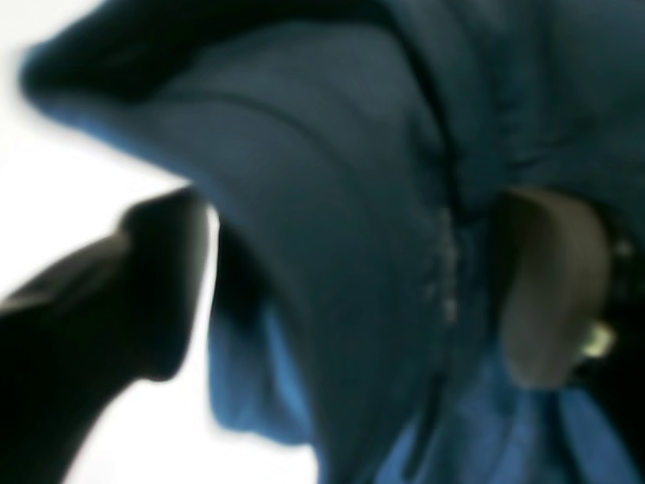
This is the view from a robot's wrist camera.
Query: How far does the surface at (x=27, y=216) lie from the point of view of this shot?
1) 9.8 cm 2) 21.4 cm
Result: 2
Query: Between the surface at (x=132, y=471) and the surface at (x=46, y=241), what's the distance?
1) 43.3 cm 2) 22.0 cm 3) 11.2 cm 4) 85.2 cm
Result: 3
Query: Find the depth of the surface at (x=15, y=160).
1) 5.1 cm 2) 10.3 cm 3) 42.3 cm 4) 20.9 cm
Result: 4
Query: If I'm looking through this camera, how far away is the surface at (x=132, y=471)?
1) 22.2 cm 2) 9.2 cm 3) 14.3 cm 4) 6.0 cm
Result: 1
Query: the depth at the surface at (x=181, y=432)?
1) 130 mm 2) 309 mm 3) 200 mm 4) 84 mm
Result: 3
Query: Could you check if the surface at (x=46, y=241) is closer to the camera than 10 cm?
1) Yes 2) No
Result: 2
